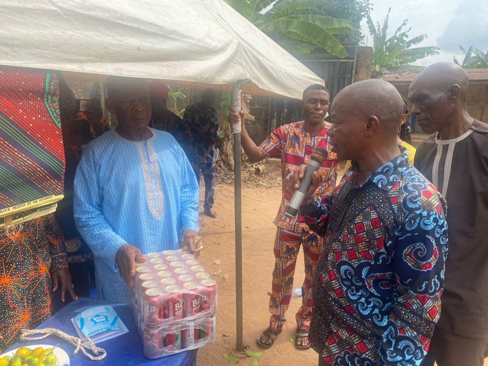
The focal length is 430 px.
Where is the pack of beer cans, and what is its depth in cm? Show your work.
Pixel: (174, 303)
Edge pixels: (168, 250), (177, 351)
Size in the image = √((177 - 168)² + (351 - 250)²) = 101 px
Physical size ≈ 34.6 cm
Distance = focal length × physical size / size in the image = 430 × 34.6 / 101 = 147.3 cm
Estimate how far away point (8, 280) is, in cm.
148.0
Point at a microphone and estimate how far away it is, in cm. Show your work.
Pixel: (306, 180)
Edge pixels: (288, 216), (322, 147)
Size in the image = √((322 - 288)² + (216 - 147)²) = 77 px
Physical size ≈ 26.4 cm
Distance = focal length × physical size / size in the image = 430 × 26.4 / 77 = 147.4 cm
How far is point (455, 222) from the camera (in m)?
1.596
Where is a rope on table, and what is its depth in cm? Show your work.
Pixel: (66, 338)
Edge pixels: (21, 330), (106, 353)
Size in the image = √((106 - 21)² + (353 - 330)²) = 88 px
Physical size ≈ 29.8 cm
Distance = focal length × physical size / size in the image = 430 × 29.8 / 88 = 145.6 cm
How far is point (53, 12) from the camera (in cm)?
128.3
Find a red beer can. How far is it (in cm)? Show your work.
Pixel: (152, 307)
Edge pixels: (150, 326), (154, 287)
Size in the image = √((154 - 150)² + (326 - 287)²) = 39 px
Physical size ≈ 12.5 cm
Distance = focal length × physical size / size in the image = 430 × 12.5 / 39 = 137.8 cm
